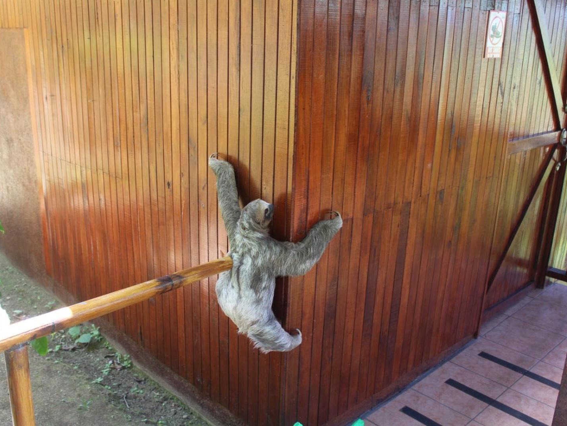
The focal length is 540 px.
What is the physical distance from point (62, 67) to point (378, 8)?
8.61ft

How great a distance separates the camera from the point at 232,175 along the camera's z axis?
2892mm

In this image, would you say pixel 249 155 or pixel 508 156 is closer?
pixel 249 155

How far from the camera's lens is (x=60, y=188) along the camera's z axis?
462 cm

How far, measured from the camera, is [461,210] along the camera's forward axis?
3.90m

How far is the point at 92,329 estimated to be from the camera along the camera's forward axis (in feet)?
15.2

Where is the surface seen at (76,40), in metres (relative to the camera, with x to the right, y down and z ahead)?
(-1.54, -1.28, 4.00)

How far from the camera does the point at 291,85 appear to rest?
99.5 inches

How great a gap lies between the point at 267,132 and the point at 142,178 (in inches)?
51.3

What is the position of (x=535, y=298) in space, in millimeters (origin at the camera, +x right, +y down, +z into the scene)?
(2435, 824, 5308)

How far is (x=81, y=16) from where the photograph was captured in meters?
3.88

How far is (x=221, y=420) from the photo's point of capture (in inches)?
136

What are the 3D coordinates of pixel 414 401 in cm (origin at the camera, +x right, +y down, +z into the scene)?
(90, 129, 375)

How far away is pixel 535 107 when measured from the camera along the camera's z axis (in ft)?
14.5

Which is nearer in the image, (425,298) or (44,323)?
(44,323)

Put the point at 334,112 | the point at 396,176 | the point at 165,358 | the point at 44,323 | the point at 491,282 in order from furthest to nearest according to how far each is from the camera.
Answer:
the point at 491,282 → the point at 165,358 → the point at 396,176 → the point at 334,112 → the point at 44,323

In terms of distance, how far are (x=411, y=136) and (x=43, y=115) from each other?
10.3 ft

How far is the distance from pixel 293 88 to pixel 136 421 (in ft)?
8.06

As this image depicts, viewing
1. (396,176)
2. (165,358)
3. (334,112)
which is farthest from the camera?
(165,358)

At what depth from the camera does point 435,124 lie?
11.2 ft

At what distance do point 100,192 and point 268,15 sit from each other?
2.19 m

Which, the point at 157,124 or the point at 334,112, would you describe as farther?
the point at 157,124

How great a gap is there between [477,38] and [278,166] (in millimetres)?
1765
